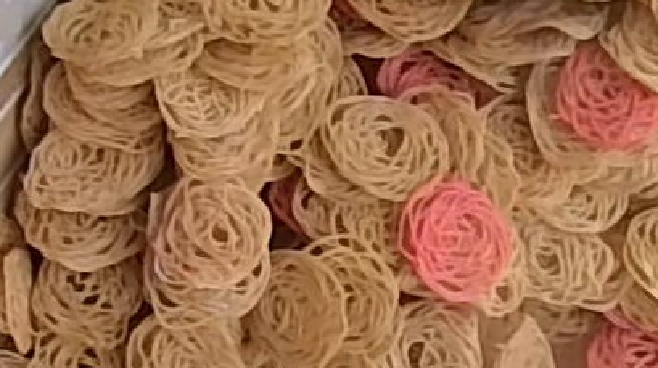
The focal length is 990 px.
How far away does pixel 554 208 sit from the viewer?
55.5cm

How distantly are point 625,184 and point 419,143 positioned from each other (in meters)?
0.13

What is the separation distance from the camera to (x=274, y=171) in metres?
0.53

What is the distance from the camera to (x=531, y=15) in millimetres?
554

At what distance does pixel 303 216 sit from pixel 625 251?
0.18 meters

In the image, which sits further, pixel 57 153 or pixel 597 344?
pixel 597 344

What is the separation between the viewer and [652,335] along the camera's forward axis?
1.896ft

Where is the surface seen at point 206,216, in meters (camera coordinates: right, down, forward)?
(-0.061, 0.016, 0.495)

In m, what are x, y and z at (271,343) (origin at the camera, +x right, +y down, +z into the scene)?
(-0.030, 0.083, 0.512)

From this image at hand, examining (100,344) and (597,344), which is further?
(597,344)

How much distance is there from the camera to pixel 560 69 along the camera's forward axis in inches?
21.66

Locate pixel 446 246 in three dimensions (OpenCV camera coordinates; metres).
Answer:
(0.060, 0.033, 0.521)

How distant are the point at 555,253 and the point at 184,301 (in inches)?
8.41

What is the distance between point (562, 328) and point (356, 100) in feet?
0.61

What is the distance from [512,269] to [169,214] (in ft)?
0.63

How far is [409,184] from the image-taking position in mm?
523

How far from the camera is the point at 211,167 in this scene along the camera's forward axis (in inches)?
19.15

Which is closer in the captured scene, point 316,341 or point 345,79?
point 316,341

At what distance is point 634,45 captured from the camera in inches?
21.39

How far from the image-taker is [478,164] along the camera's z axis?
1.764ft

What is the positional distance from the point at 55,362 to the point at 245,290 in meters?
0.11
